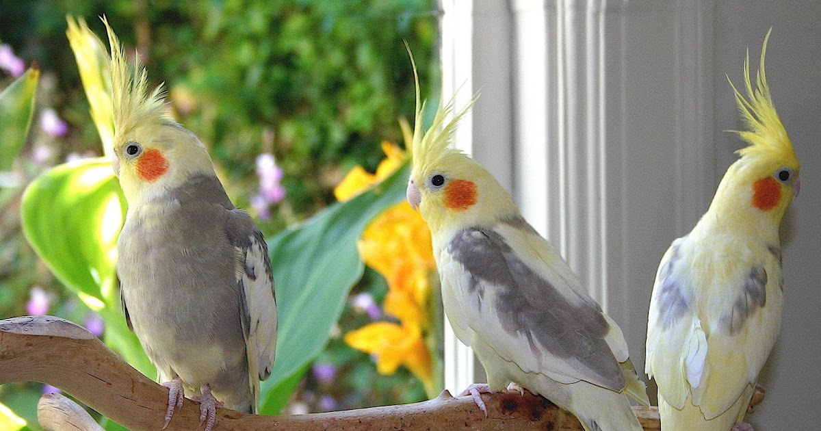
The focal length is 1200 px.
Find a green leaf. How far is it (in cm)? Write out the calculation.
Location: (320, 273)
Edges: (263, 411), (406, 163)
Size in pixels = √((406 − 263)² + (411 − 163)²) = 286 px
Physical size ≈ 18.0 cm
Depth = focal length × physical size ÷ size in pixels = 1200 × 18.0 ÷ 286 = 75.5 cm
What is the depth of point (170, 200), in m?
0.574
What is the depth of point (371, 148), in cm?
104.2
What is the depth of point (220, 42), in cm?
105.0
